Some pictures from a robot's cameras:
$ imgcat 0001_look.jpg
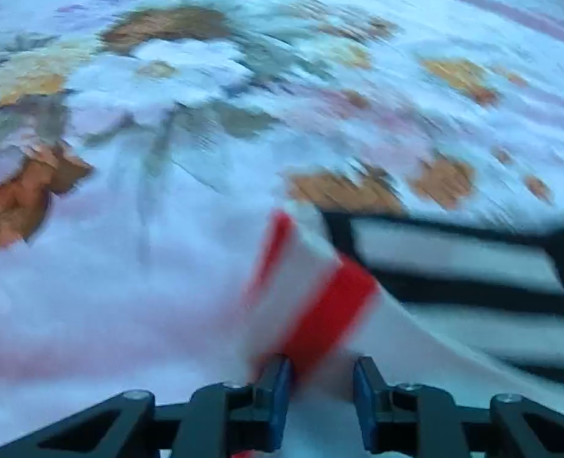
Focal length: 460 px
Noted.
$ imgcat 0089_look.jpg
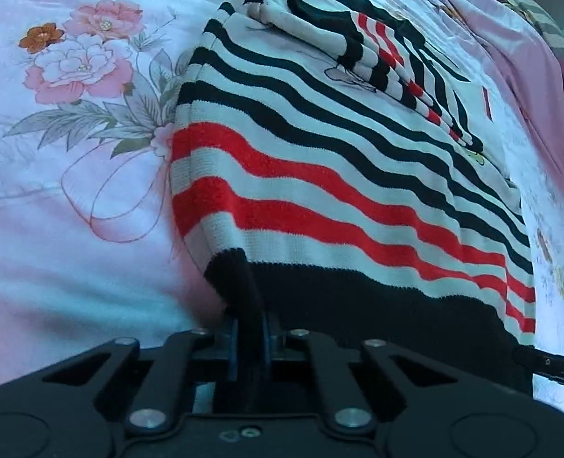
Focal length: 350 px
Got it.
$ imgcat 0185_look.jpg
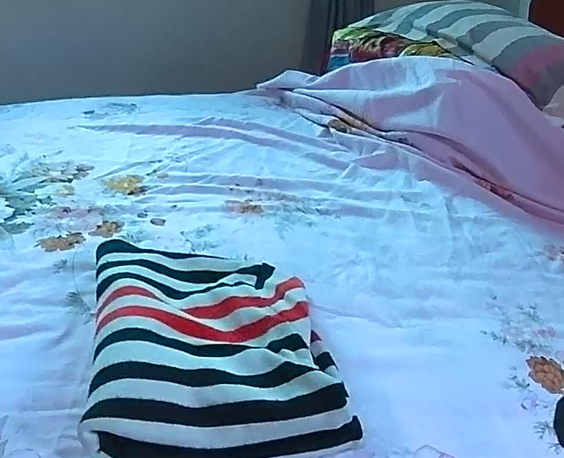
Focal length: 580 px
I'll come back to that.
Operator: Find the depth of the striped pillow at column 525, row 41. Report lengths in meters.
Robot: 1.104
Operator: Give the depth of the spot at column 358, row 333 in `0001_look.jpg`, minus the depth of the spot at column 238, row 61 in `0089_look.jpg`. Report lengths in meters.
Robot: -0.078
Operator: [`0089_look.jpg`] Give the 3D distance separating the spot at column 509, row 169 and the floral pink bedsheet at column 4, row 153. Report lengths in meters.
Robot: 0.639
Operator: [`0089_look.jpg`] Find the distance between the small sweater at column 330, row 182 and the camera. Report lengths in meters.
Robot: 0.222
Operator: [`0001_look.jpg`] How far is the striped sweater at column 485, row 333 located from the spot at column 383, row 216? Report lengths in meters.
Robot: 0.073
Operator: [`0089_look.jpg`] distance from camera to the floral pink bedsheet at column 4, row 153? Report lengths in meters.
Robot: 0.127
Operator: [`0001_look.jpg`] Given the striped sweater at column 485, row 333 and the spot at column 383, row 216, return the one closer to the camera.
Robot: striped sweater at column 485, row 333
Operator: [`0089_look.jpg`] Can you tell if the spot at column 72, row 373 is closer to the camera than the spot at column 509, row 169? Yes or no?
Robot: yes
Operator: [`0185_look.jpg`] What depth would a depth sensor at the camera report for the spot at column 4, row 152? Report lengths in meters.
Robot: 1.026
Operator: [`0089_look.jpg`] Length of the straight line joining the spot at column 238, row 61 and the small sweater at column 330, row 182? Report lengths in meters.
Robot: 0.107
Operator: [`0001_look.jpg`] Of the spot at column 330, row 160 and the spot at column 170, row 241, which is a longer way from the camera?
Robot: spot at column 330, row 160
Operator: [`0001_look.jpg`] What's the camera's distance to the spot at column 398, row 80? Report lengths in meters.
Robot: 0.339
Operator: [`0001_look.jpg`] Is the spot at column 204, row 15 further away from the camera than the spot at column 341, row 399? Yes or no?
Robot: yes
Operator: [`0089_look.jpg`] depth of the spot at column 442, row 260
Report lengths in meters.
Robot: 0.262
